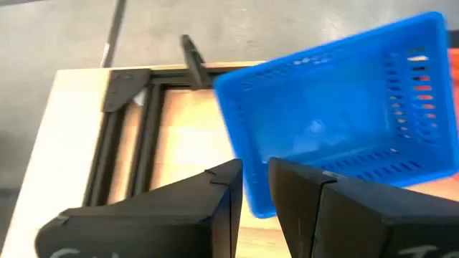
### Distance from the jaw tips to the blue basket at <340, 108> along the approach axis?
4.6 inches.

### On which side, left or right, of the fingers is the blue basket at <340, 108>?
Right.

